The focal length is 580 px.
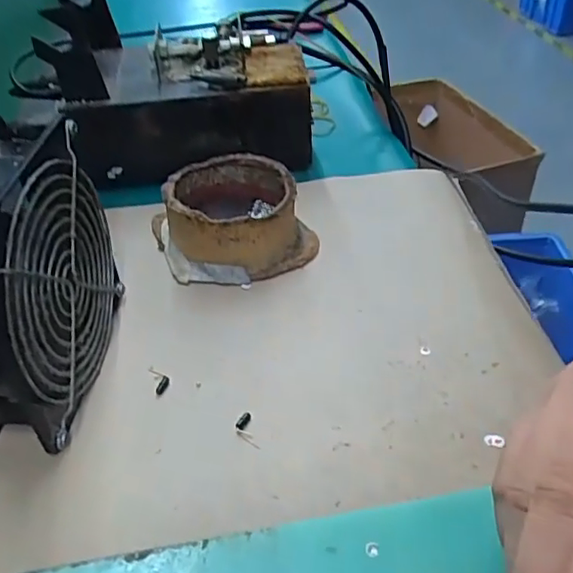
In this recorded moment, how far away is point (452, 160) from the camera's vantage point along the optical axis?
1588mm

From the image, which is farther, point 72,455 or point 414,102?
point 414,102

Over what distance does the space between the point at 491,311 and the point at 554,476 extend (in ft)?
0.701

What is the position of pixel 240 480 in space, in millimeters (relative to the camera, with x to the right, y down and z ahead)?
(-21, 87, 262)

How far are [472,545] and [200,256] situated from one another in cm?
22.5

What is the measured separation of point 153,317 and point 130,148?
157mm

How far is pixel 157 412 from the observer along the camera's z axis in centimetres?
29.3

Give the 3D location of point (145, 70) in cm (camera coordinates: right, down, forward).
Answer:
(-11.0, -16.8, 45.4)

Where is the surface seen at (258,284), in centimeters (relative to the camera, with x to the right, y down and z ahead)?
(-1.7, -0.1, 36.1)

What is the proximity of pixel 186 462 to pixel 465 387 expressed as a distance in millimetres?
142

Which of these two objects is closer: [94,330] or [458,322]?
[94,330]

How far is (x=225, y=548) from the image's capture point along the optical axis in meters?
0.198

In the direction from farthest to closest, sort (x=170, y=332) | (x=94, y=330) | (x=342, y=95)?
(x=342, y=95) > (x=170, y=332) > (x=94, y=330)

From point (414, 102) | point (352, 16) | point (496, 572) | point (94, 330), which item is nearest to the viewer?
point (496, 572)

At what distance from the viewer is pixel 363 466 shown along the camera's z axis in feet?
0.874

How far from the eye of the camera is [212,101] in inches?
16.54

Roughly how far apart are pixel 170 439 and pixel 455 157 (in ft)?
4.766

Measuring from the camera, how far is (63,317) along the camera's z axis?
0.274m

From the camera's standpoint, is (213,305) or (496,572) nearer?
(496,572)

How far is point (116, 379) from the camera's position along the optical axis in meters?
0.313

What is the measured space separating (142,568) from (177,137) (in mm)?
322

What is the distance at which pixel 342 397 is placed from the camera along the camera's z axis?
11.53 inches

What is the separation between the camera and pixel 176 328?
13.37 inches
